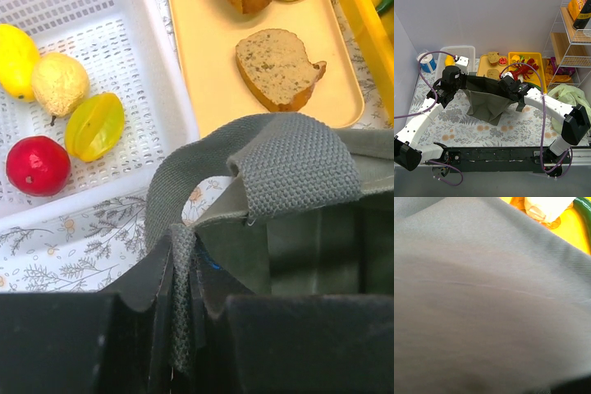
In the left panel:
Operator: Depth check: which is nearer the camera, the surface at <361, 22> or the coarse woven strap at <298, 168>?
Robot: I'd say the coarse woven strap at <298, 168>.
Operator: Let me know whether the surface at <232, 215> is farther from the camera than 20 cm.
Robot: No.
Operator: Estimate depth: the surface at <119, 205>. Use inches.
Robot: I'd say 16.6 in.
